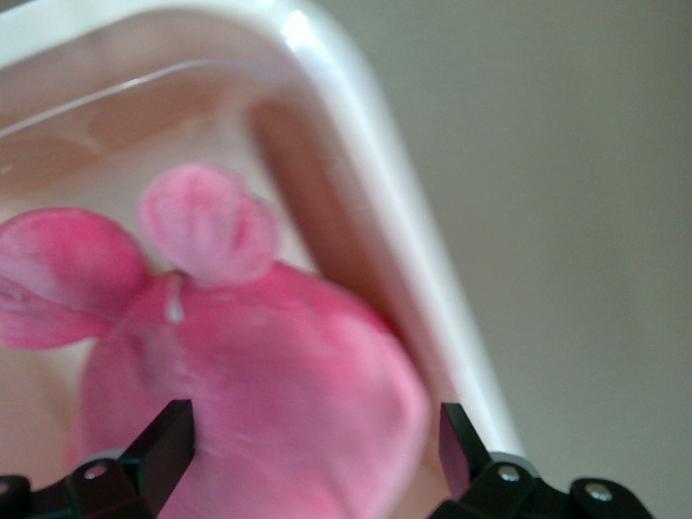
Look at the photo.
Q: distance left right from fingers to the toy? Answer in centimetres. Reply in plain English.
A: The off-center distance of the toy from the gripper centerline is 0.8 cm to the left.
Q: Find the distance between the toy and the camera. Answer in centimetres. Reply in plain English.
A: Relative to the camera, the toy sits at a depth of 16.8 cm.
